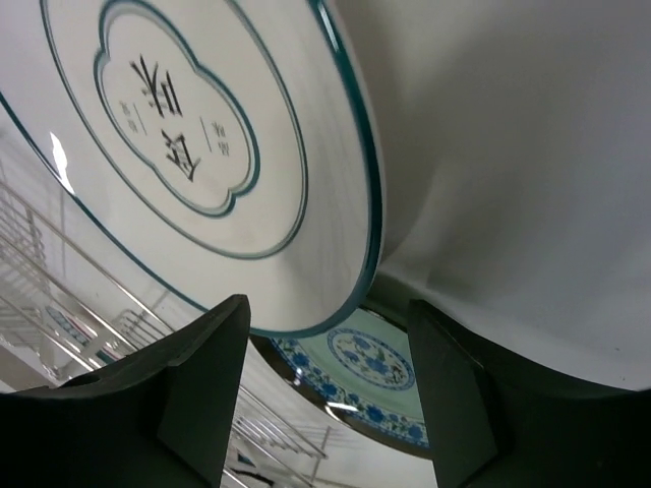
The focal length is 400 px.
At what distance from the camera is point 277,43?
0.363 feet

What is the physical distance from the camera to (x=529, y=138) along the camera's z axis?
0.326 ft

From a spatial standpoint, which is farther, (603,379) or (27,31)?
(27,31)

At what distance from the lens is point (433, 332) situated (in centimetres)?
11.1

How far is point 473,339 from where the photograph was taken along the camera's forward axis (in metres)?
0.10

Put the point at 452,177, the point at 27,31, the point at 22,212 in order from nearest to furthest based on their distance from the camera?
the point at 452,177, the point at 27,31, the point at 22,212

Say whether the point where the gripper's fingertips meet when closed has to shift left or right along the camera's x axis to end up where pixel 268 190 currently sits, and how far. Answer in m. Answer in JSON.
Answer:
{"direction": "left", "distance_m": 0.023}

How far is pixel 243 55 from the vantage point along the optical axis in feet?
0.39

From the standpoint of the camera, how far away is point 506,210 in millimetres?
117

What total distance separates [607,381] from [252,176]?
15.2 centimetres

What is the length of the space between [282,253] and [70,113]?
13.1 cm

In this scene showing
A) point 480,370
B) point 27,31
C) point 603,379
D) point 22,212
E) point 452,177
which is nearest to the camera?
point 480,370

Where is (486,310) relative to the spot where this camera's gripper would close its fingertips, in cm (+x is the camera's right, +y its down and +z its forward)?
(6.0, 0.2, 0.0)

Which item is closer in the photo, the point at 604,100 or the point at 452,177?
the point at 604,100

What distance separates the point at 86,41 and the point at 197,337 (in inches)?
5.21

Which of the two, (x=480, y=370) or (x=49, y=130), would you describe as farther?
(x=49, y=130)

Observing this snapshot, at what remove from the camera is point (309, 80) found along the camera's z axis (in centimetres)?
11.3

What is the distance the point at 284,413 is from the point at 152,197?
275 mm

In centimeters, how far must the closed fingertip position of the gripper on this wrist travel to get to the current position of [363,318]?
4.9

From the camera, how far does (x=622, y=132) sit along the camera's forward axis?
88 mm

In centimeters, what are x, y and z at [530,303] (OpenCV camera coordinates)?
(6.7, 1.9, 13.6)

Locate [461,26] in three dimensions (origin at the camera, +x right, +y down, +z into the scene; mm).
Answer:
(29, -51, 90)

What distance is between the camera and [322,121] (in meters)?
0.12

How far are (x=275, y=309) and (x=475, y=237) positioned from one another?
3.67 inches

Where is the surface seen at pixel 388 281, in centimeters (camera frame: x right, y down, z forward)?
(2.3, 1.3, 16.7)

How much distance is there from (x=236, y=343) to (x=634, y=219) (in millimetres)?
118

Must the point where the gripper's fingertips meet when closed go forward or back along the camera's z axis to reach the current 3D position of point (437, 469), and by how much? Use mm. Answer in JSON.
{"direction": "back", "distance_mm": 40}
